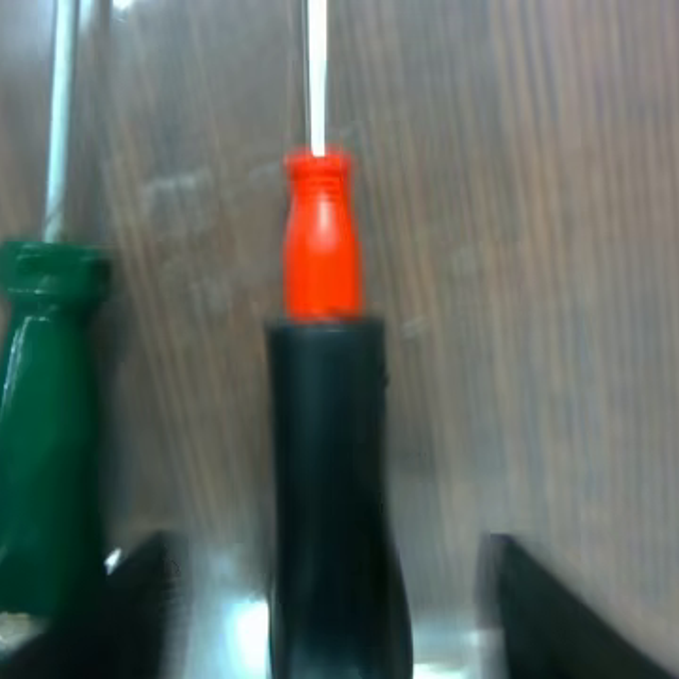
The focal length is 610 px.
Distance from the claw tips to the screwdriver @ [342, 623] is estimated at 1.1 cm.
